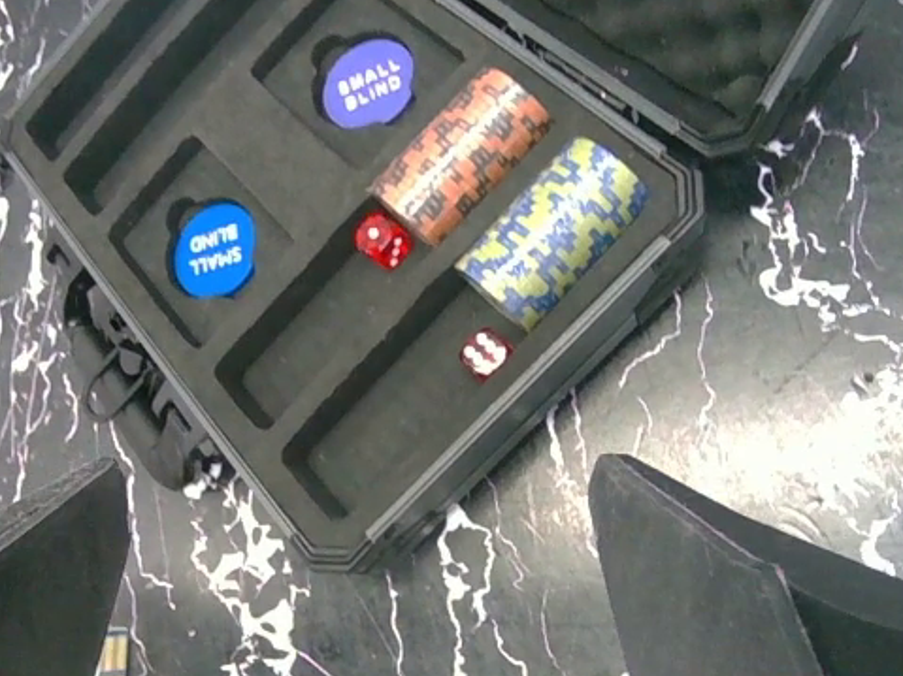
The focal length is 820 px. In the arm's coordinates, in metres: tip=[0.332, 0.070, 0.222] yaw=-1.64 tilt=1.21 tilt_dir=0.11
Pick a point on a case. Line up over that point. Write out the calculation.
Case: pixel (660, 12)
Spot straight below the gripper: (585, 542)
Error right in the picture ≈ 0.057 m
Error up in the picture ≈ 0.183 m
Picture right, in the arm's axes = (cos(yaw), sin(yaw)) = (cos(-1.64), sin(-1.64)) = (-0.069, -0.998)
Picture up, in the arm's axes = (-sin(yaw), cos(yaw)) = (0.998, -0.069)
Move = error right × picture right + error up × picture up = 0.057 × (-0.069, -0.998) + 0.183 × (0.998, -0.069) = (0.179, -0.070) m
Goal = tip + move = (0.332, 0.070) + (0.179, -0.070) = (0.511, 0.000) m
Length of the move = √(0.179² + (-0.070)²) = 0.192 m
Already lined up (within 0.02 m)? 0.192 ≥ 0.02, so no
